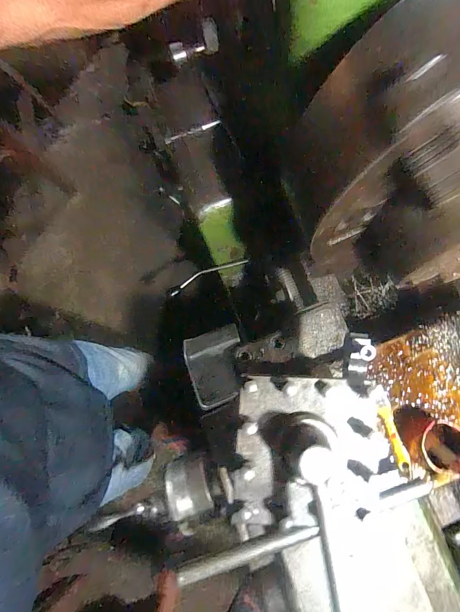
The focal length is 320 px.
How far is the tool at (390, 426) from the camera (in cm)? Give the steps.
Edge pixels: (377, 387), (410, 477)
Physical size across the view ≈ 13.8 cm
Size in the image = √((410 − 377)² + (477 − 387)²) = 96 px
Depth = focal length × physical size ÷ size in the image = 320 × 13.8 ÷ 96 = 46.0 cm
